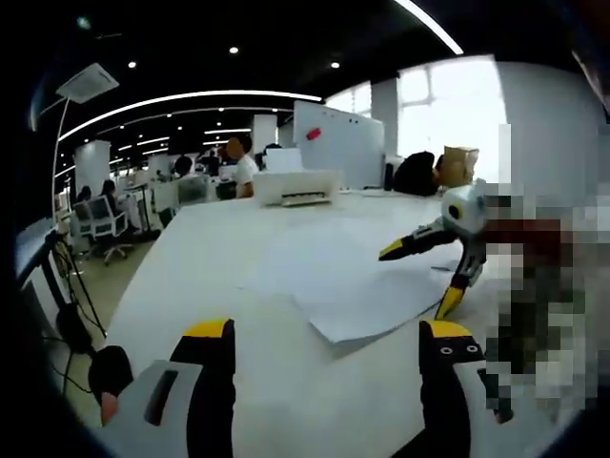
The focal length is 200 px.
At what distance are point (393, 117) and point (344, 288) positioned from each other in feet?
10.364

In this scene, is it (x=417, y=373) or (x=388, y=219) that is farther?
(x=388, y=219)

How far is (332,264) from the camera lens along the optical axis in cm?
28.4

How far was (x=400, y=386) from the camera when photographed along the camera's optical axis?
12.0 cm

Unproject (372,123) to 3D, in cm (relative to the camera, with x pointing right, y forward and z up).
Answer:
(41.3, 143.0, 86.1)

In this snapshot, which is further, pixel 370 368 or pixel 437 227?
pixel 437 227

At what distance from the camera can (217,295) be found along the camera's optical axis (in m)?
0.206

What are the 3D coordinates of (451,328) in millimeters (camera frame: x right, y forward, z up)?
(70, 82, -53)

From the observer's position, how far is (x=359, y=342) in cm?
16.8

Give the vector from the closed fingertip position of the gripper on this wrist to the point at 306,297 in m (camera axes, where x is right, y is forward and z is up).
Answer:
(-0.014, 0.097, -0.026)

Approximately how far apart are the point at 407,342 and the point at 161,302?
0.912 ft

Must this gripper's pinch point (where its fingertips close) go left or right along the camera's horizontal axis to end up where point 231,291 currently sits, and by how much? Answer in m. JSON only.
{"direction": "left", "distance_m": 0.104}

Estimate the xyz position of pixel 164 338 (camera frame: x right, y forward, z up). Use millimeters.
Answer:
(-157, 133, -108)

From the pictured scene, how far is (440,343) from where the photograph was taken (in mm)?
72

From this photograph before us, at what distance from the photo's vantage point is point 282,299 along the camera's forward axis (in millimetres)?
215

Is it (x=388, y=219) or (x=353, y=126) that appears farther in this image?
(x=353, y=126)

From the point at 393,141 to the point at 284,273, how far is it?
306.0 cm

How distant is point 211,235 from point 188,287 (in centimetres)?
14.8

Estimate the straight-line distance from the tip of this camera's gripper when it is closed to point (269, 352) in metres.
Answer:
0.076

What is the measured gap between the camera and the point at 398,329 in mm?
180

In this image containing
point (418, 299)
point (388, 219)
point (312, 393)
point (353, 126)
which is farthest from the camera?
point (353, 126)

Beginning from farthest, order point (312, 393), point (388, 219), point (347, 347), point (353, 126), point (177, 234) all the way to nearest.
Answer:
point (353, 126) → point (388, 219) → point (177, 234) → point (347, 347) → point (312, 393)

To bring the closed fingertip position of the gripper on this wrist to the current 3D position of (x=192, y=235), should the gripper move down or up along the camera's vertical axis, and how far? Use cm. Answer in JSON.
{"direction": "up", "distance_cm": 4.1}

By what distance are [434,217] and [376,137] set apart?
1.220m

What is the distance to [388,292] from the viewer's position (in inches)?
9.23

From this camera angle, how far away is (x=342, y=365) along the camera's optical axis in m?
0.143

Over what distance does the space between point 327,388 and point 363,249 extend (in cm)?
23.7
